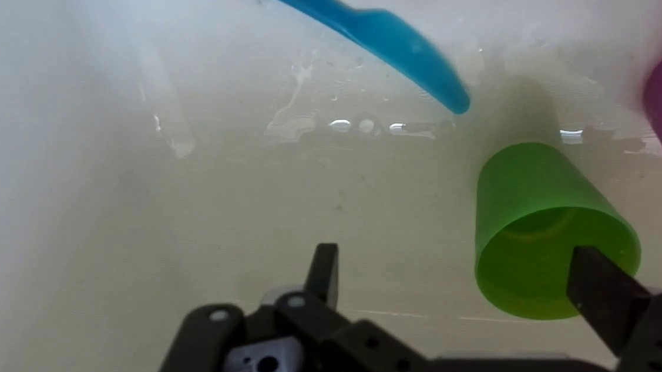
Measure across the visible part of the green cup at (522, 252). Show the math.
Physical size ≈ 7.5 cm
Endpoints: (481, 291), (594, 187)
Apparent size = sqrt((594 - 481)^2 + (291 - 187)^2) = 154 px
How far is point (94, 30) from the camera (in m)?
0.238
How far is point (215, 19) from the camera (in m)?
0.236
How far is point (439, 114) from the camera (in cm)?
25.6
